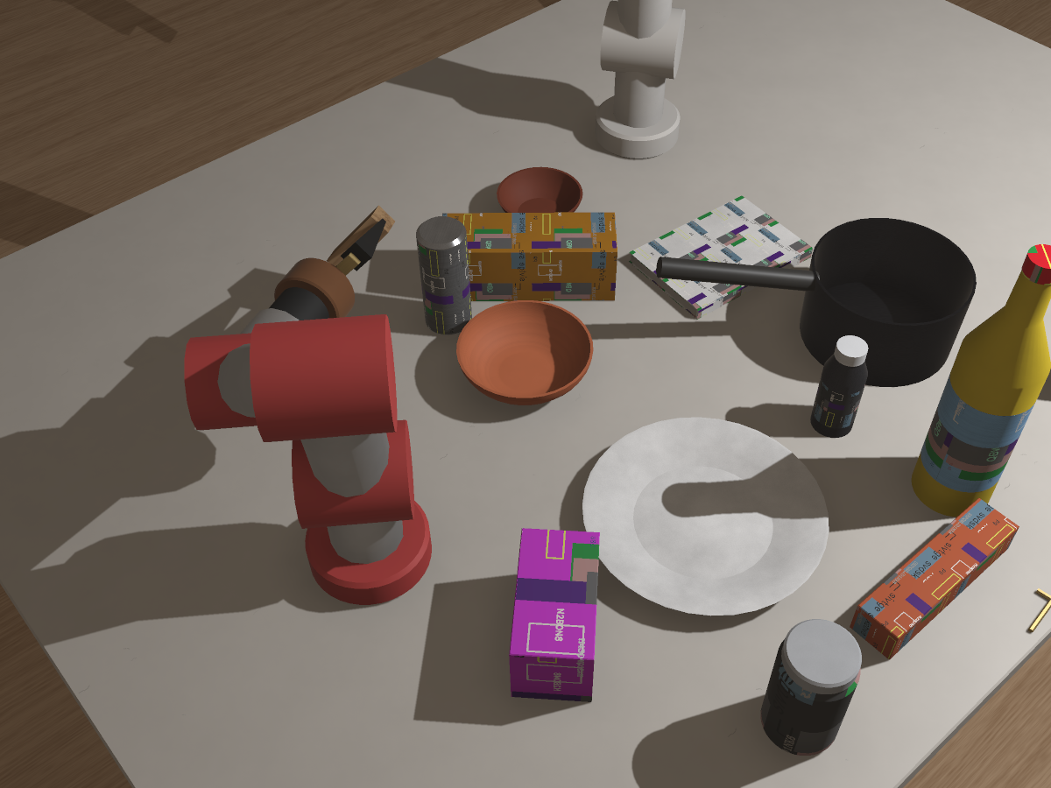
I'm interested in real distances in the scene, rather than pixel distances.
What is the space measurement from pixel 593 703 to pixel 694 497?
0.796 feet

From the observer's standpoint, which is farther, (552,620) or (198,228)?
(198,228)

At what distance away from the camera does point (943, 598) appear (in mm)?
1028

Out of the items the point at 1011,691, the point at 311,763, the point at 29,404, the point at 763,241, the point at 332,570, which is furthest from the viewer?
the point at 1011,691

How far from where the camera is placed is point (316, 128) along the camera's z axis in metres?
1.574

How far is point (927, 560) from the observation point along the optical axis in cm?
104.9

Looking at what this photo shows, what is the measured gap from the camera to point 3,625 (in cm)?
187.6

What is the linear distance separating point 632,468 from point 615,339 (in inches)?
7.62

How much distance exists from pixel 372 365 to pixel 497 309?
18.53 inches

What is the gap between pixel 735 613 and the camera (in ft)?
3.392

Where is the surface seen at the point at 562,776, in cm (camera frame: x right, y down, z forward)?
(3.1, 31.5, 95.8)

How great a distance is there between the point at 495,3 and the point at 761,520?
7.799 ft

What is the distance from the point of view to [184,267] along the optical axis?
1.388 meters

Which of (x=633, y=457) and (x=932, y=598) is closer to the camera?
(x=932, y=598)

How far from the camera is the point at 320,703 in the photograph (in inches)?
39.57

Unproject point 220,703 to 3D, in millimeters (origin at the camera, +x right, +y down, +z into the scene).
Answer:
(-265, 268, 1006)

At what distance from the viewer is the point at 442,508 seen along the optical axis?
3.751 ft

